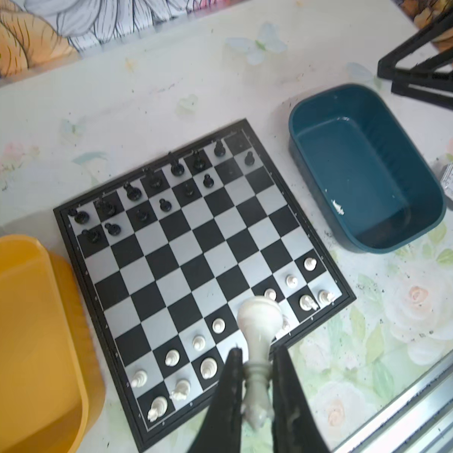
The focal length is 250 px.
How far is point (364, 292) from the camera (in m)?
0.382
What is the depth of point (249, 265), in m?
0.361
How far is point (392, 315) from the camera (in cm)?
37.5
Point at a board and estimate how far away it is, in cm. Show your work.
Location: (168, 276)
Edge pixels: (96, 331), (298, 206)
Size in the image = √((298 − 96)² + (331 − 206)²) = 238 px
Real size ≈ 31.4 cm
Distance from the camera = focal length × real size ÷ size in the image = 250 × 31.4 ÷ 238 = 33.0 cm
